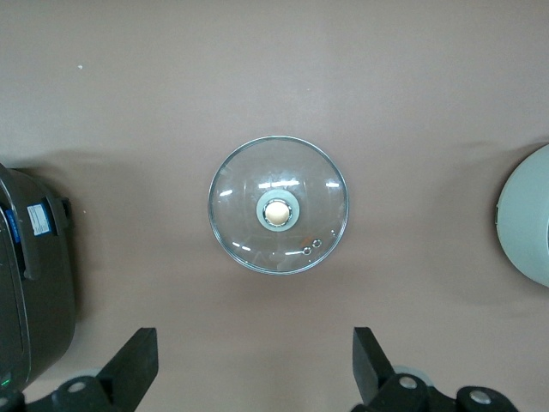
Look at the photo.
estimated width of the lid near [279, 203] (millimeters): 237
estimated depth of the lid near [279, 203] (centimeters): 52
